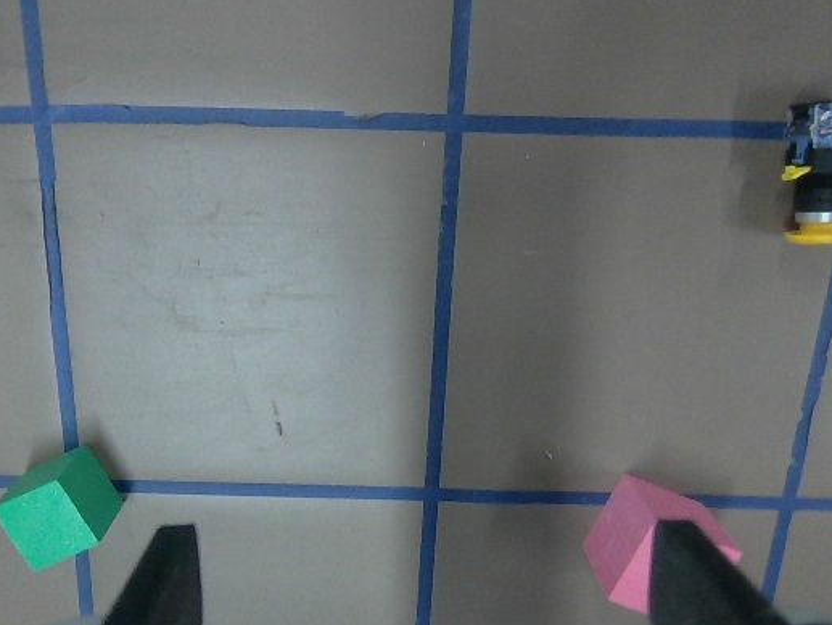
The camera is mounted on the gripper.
Operator: left or right of the jaws: the green cube at (58, 509)
Tell me briefly.
Robot: That's left.
Operator: left or right of the jaws: the pink cube at (620, 542)
Tell me briefly.
Robot: That's right.
Operator: What's the remaining forward stroke to the green cube at (58, 509)? Tell me briefly.
Robot: Something like 269 mm.
